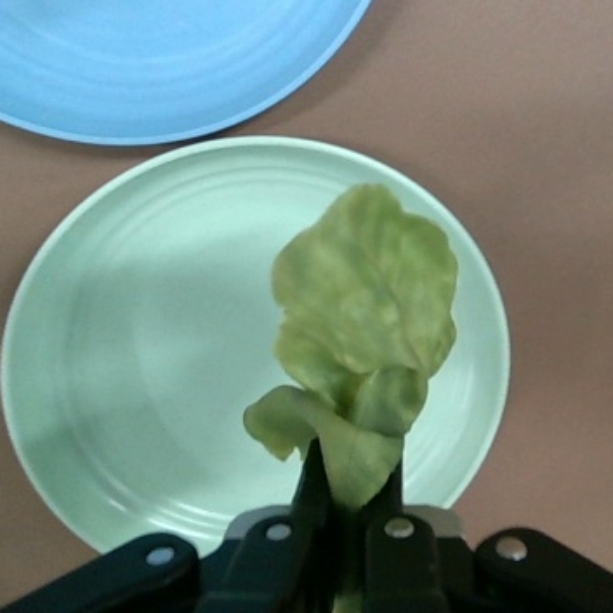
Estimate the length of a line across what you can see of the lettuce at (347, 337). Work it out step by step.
True size ≈ 5.9 cm
Edges: (296, 450), (405, 211)
Apparent size = √((405 - 296)² + (450 - 211)²) = 263 px
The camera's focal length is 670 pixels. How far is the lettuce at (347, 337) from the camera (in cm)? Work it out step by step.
Depth = focal length × true size / apparent size = 670 × 5.9 / 263 = 15.0 cm
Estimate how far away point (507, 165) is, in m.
0.290
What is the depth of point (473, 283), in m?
0.275
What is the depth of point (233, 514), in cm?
30.0
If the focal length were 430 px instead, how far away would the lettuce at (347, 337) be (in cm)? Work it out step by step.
Depth = focal length × true size / apparent size = 430 × 5.9 / 263 = 9.6 cm
